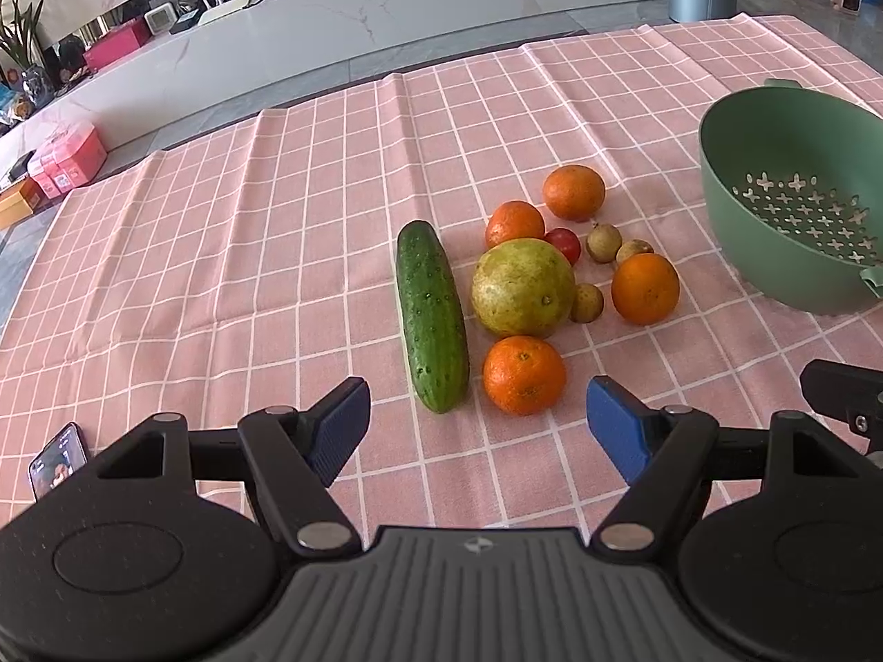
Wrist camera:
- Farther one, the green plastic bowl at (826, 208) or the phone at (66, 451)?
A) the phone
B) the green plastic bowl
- B
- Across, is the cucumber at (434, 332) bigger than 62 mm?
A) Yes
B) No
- B
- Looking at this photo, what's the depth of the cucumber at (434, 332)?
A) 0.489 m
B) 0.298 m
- B
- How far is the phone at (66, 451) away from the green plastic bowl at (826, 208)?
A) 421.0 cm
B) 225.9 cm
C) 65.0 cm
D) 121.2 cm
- C
